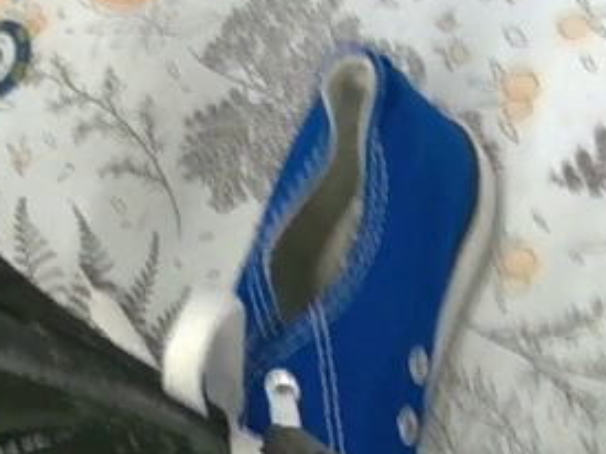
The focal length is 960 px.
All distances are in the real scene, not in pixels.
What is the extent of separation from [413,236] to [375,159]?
2.4 centimetres

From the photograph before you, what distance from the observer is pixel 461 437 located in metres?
0.307

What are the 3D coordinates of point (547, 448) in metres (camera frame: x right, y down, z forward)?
(0.071, 0.067, 0.298)

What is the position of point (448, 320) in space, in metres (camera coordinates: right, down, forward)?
(0.042, 0.029, 0.301)

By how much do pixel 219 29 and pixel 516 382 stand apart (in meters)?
0.181

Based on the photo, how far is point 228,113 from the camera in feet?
1.238

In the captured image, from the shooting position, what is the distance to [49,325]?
23.5 cm

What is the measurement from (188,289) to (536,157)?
12.7cm

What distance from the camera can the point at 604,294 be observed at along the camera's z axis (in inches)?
12.10

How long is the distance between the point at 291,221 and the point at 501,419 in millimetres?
90

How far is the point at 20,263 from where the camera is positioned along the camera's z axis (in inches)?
15.43

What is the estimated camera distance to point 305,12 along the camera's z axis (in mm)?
379

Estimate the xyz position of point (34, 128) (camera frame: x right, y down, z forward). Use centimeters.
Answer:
(-11.9, -4.4, 41.3)

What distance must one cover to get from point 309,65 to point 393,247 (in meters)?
0.120

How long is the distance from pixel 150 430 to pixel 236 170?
15.2cm

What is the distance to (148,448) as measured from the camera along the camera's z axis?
23.7cm

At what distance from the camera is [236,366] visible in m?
0.253

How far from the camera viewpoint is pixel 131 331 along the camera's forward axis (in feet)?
1.187
